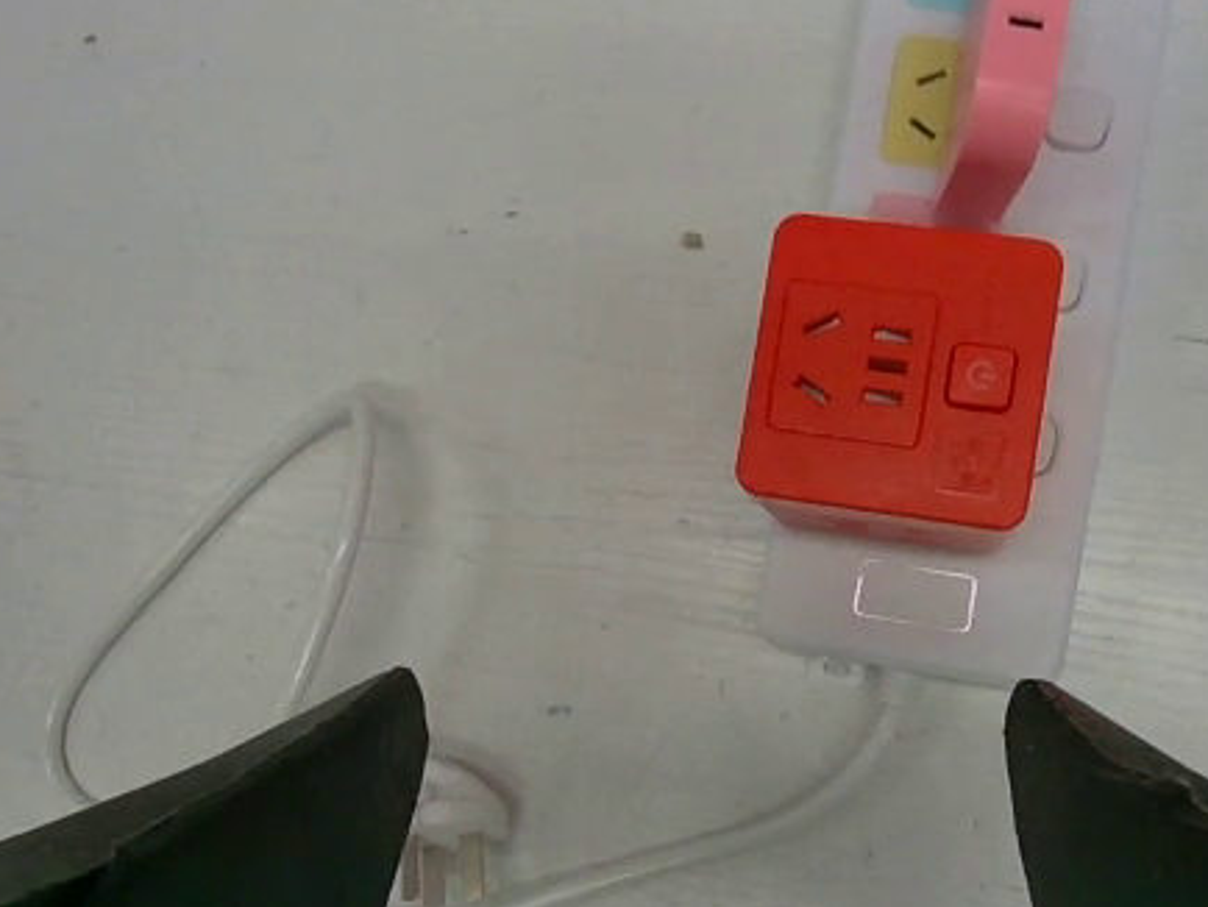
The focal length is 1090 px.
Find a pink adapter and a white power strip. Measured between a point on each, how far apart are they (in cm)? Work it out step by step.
Pink adapter: pixel (1014, 51), depth ≈ 22.2 cm
White power strip: pixel (903, 607), depth ≈ 27.3 cm
Offset across the image ≈ 11.6 cm
Depth offset = 27.3 - 22.2 = 5.1 cm
Distance = √(offset across the image² + depth offset²) = √(11.6² + 5.1²) = 12.7 cm
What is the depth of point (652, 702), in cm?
31.1
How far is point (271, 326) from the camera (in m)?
0.331
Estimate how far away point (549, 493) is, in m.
0.318
